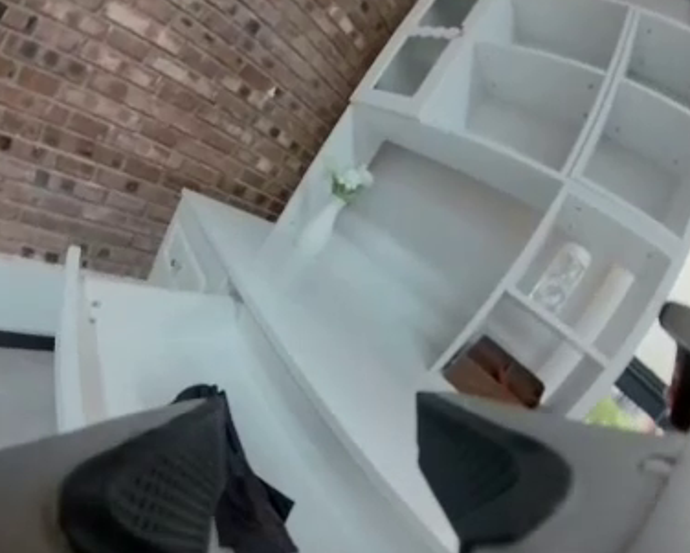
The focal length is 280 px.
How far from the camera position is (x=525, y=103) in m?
0.71

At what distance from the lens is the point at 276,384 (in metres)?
0.40

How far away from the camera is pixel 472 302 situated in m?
0.84

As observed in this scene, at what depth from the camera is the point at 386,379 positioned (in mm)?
456

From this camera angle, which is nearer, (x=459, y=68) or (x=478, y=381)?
(x=478, y=381)

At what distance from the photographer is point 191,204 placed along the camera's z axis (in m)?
0.59

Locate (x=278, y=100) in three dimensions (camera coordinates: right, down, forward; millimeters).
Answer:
(-204, -566, 769)

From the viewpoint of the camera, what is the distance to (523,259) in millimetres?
525

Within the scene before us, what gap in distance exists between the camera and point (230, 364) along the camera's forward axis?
431 millimetres

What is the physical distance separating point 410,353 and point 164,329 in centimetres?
50.7

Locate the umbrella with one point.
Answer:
[244, 504]

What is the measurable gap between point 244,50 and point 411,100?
49.2cm

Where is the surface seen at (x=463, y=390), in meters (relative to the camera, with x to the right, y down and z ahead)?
(0.245, 0.233, 0.536)

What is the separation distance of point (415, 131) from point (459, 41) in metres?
0.30

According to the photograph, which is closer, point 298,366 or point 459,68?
point 298,366

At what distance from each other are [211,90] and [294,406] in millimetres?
806

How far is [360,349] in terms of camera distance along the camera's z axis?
0.50 m

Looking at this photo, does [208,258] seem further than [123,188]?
No
